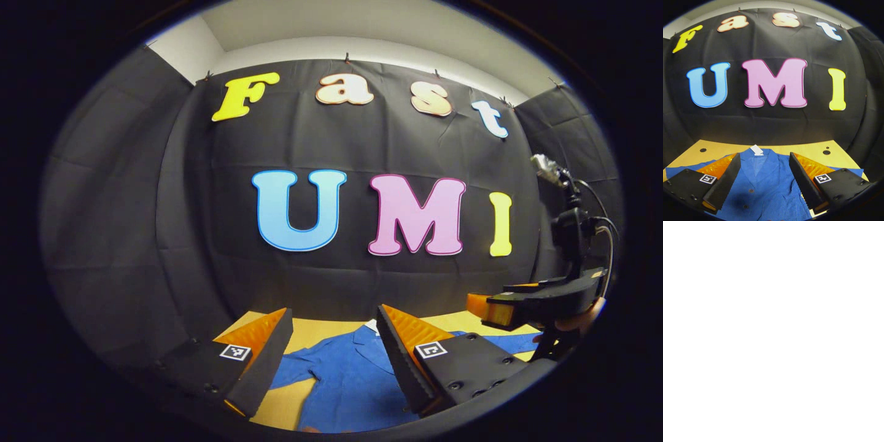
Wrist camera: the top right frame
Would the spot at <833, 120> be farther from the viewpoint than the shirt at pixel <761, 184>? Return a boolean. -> true
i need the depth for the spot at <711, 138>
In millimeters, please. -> ~627 millimeters
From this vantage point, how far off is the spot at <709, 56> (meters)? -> ~0.452 meters
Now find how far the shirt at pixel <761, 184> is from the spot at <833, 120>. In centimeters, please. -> ~64.6 centimeters
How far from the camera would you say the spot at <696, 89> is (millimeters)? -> ~487 millimeters
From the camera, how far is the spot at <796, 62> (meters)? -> ~0.513 meters
